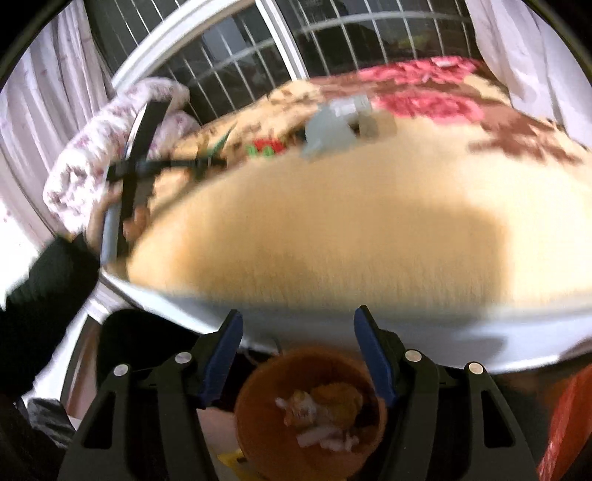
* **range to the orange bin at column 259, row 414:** 34.7 centimetres.
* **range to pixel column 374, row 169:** 16.7 centimetres.
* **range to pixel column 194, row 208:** 23.3 centimetres.
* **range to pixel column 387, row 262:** 12.2 centimetres.
